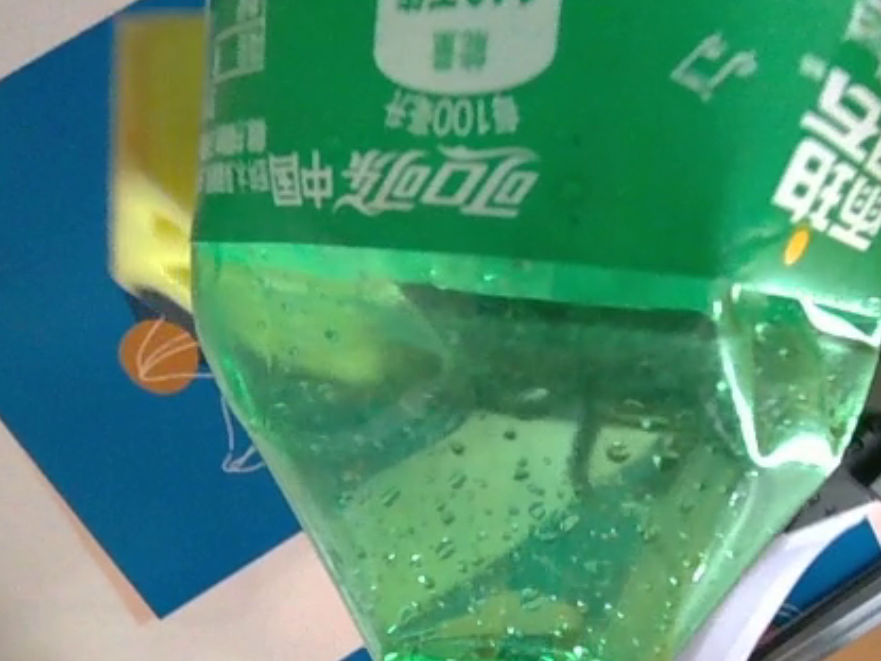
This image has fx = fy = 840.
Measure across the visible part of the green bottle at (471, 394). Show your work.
Actual span ≈ 5.6 cm
Edge pixels: (223, 394), (867, 394)
Span in pixels = 867 - 223 = 644 px
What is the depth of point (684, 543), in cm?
6.9
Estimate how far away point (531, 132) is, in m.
0.057
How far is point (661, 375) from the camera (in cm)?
6.0
